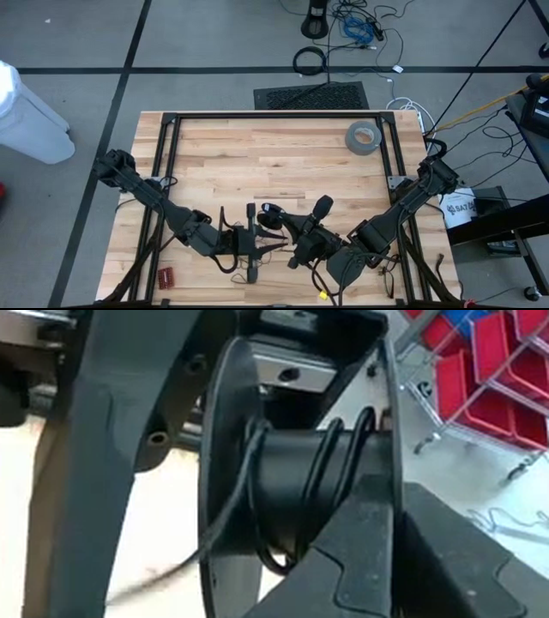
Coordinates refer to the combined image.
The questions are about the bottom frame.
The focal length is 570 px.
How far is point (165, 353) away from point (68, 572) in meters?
0.04

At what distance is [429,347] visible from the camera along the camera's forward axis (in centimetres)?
344.7

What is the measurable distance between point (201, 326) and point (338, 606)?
7.1cm

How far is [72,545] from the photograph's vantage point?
0.09 metres

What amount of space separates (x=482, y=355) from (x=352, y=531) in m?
3.28

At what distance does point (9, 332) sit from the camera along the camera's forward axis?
0.12 m

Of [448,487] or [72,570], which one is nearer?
[72,570]

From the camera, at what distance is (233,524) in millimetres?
125

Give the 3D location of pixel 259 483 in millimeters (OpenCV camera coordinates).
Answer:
(-3, 4, 129)

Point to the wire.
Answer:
(304, 482)

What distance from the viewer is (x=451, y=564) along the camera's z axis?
71mm

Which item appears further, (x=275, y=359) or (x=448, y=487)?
(x=448, y=487)

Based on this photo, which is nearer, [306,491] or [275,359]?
[306,491]

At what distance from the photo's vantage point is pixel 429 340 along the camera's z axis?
11.327 ft

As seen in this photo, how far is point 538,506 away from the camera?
12.466ft

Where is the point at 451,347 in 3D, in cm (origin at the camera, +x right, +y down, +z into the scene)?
(110.1, -71.8, 335.5)

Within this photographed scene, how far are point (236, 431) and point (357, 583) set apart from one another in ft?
0.22

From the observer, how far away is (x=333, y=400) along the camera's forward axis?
0.16 meters
